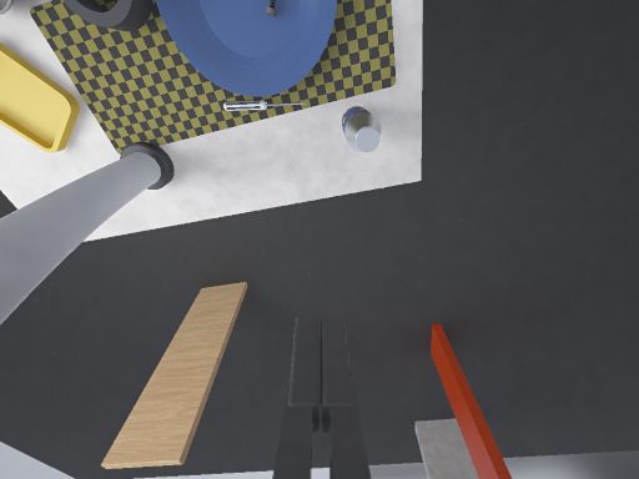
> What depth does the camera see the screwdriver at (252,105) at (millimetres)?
440 millimetres or so.
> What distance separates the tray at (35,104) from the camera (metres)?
Roughly 0.457 metres from the viewpoint.
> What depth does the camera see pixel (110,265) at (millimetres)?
Pixel (110,265) sits about 1654 millimetres away.
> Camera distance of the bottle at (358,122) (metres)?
0.351 metres.
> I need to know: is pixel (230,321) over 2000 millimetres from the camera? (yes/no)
no
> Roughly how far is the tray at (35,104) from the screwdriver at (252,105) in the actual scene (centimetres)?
I'd say 38.7 centimetres.
